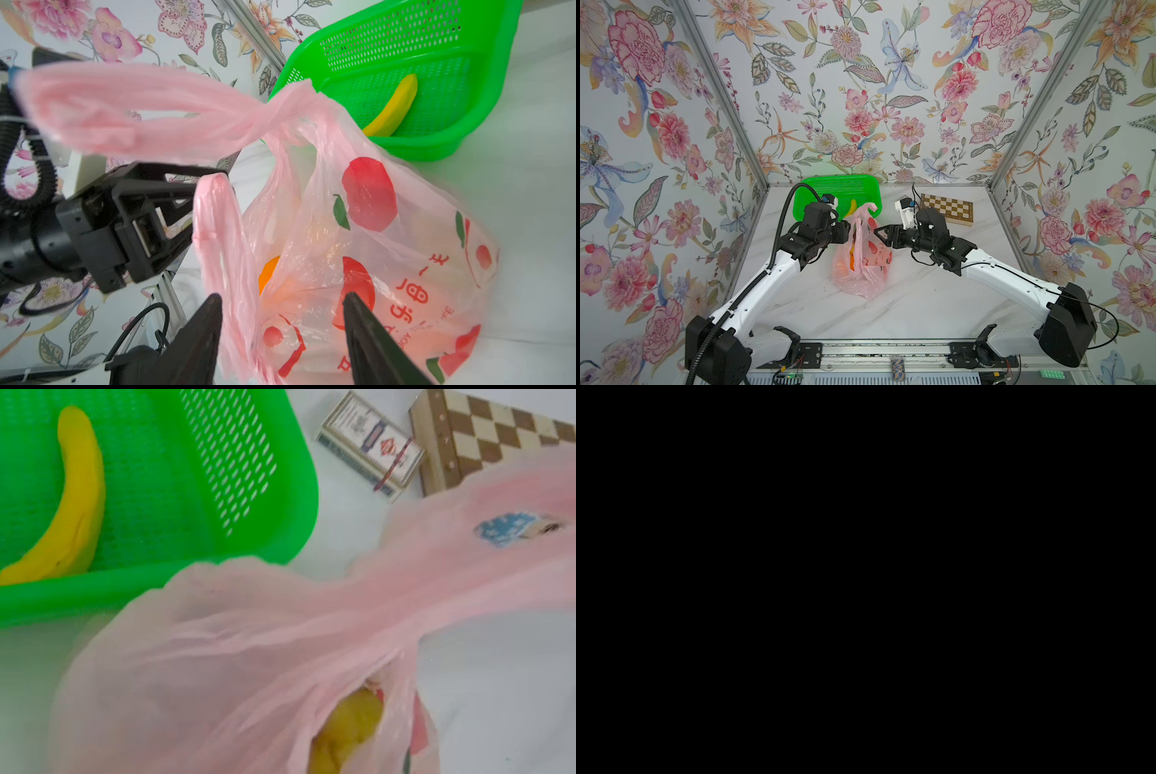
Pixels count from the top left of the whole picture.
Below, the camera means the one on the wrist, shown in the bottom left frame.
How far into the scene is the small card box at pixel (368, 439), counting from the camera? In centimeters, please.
Maybe 45.2 cm.
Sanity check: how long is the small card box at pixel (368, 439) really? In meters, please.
0.088 m end to end.
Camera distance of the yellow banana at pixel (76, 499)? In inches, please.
Approximately 12.9 in.
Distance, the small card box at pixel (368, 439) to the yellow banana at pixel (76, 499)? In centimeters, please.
approx 26.6 cm
